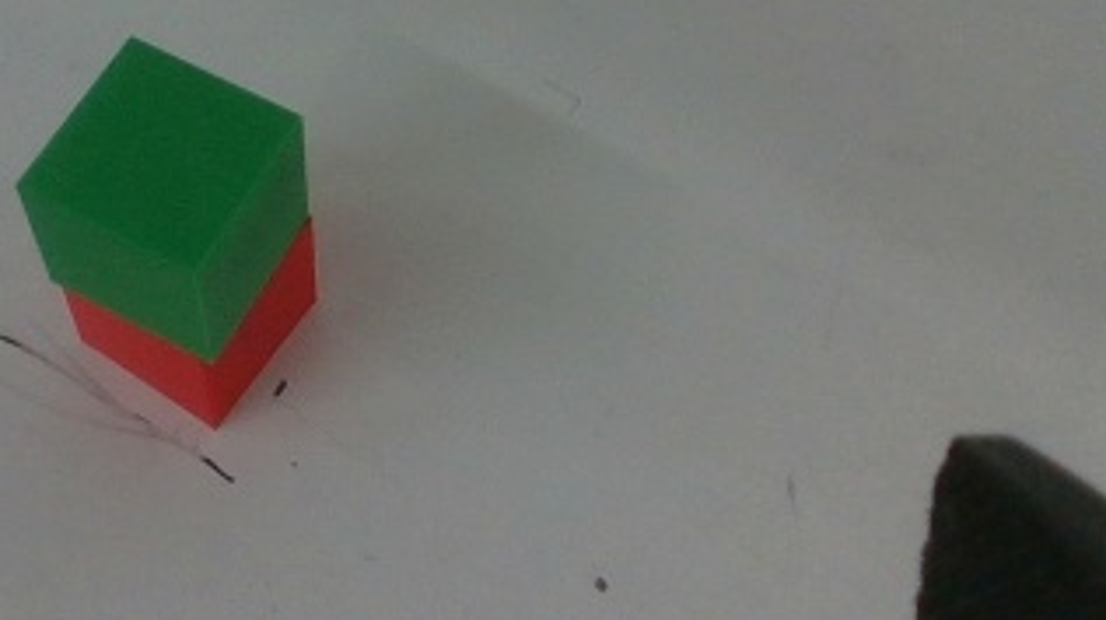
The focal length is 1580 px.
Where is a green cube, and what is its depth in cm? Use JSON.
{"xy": [166, 190], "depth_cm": 38.0}
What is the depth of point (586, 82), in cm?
52.0
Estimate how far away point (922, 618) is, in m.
0.118
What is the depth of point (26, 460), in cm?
44.8
